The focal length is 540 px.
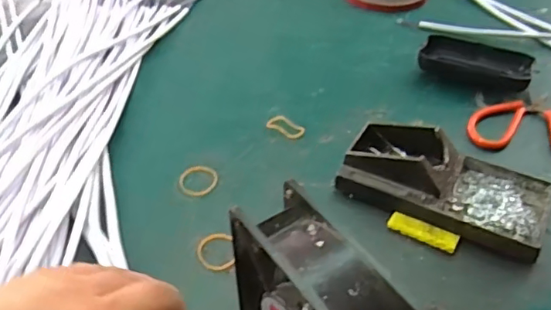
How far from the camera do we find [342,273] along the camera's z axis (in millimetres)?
243

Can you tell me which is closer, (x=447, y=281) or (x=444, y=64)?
(x=447, y=281)

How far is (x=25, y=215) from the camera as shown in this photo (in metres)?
0.399

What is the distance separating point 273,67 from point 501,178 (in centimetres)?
26.2

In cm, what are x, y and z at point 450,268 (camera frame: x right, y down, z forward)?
(12.7, 8.2, 38.5)

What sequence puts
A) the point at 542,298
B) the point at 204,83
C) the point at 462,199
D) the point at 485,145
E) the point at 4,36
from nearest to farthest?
the point at 542,298
the point at 462,199
the point at 485,145
the point at 204,83
the point at 4,36

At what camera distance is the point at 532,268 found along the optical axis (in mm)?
387

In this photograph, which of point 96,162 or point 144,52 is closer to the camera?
point 96,162

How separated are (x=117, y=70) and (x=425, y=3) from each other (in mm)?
394

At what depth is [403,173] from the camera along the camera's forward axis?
0.416 metres

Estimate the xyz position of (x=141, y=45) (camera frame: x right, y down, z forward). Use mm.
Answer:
(-152, -123, 613)

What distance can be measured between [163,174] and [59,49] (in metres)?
0.227

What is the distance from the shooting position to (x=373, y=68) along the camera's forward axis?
587 millimetres

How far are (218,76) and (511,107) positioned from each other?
295 millimetres

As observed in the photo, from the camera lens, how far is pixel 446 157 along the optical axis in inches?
16.84

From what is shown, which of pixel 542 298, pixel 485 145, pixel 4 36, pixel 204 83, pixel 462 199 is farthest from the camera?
pixel 4 36

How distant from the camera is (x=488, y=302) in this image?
0.365 meters

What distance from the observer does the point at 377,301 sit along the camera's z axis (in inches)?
9.31

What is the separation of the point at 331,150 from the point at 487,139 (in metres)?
0.143

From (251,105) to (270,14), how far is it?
191mm

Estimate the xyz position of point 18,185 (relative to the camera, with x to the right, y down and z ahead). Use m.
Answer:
(-0.201, 0.024, 0.422)

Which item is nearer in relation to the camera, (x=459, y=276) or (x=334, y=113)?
(x=459, y=276)

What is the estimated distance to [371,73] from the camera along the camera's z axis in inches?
22.86
